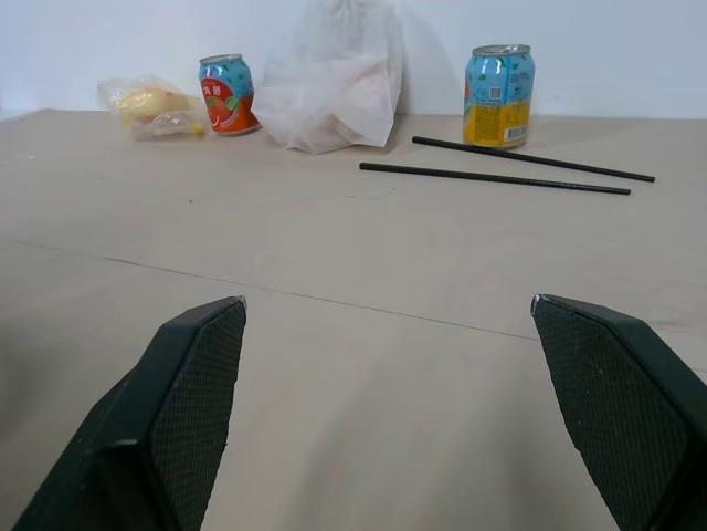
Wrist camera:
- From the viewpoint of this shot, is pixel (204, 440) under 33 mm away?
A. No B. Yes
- A
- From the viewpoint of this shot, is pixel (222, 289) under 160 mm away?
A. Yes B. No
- B
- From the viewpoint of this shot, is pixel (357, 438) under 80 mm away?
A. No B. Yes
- A
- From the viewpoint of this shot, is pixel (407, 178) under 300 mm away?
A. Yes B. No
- B
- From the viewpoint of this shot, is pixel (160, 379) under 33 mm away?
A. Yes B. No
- B
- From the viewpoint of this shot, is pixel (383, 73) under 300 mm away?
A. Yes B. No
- B
